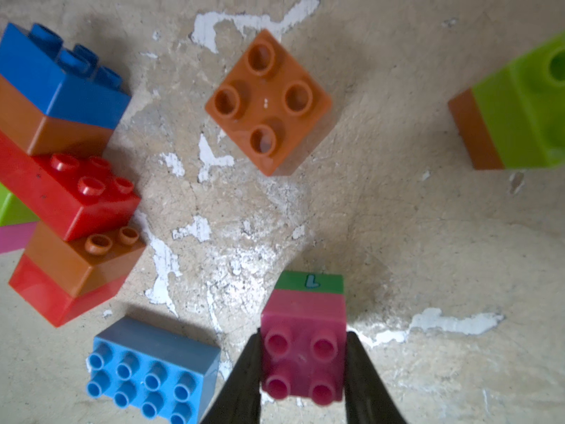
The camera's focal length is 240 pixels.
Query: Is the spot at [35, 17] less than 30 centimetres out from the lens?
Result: Yes
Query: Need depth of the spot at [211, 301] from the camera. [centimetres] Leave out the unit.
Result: 13.8
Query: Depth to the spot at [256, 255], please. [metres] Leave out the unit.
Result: 0.128
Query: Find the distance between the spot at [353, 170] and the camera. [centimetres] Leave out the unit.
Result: 11.2
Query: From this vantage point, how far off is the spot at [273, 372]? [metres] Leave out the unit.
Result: 0.087
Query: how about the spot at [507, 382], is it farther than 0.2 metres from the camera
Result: No
